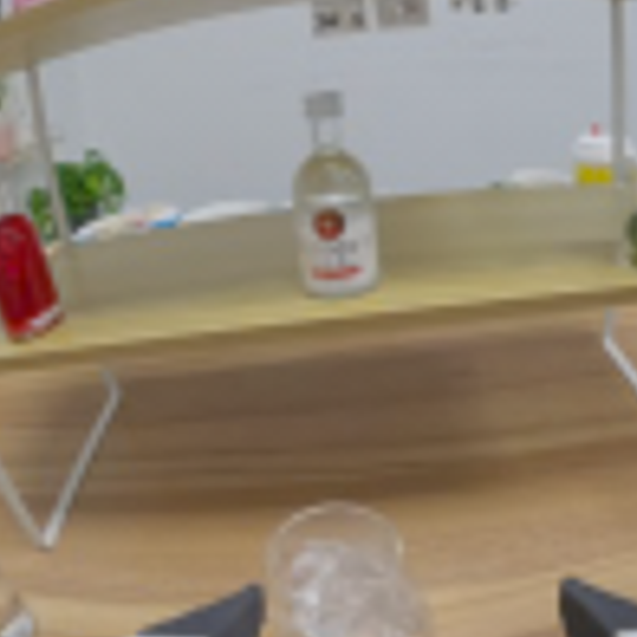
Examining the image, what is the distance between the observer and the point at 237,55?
74.28 inches

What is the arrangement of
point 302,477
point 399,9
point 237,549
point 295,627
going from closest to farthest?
1. point 295,627
2. point 237,549
3. point 302,477
4. point 399,9

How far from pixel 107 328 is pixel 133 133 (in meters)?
1.97

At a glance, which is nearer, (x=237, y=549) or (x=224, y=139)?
(x=237, y=549)

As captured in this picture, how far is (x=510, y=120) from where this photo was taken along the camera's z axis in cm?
195.2

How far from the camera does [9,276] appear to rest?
11.01 inches

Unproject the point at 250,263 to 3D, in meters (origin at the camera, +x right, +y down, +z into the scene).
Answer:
(-0.043, -0.034, 0.348)

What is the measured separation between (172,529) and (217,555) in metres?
0.04

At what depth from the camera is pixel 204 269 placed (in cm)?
34.8

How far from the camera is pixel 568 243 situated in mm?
309

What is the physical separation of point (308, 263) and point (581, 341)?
1.130ft

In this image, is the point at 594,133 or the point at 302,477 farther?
the point at 594,133

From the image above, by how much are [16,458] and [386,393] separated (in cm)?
34.9

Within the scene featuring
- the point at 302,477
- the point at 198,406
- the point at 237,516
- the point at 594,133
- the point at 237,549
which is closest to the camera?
the point at 237,549

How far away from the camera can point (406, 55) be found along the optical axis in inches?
73.46

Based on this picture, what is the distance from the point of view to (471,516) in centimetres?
34.1

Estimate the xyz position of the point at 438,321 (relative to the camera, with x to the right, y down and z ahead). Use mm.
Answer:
(56, 2, 264)

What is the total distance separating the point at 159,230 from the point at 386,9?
1724 mm

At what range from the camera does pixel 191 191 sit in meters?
2.13

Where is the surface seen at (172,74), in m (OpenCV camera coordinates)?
(-0.564, -0.892, 1.922)

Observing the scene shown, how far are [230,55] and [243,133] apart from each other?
11.79 inches

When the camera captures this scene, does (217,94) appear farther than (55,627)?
Yes

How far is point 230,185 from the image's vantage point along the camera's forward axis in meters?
2.11
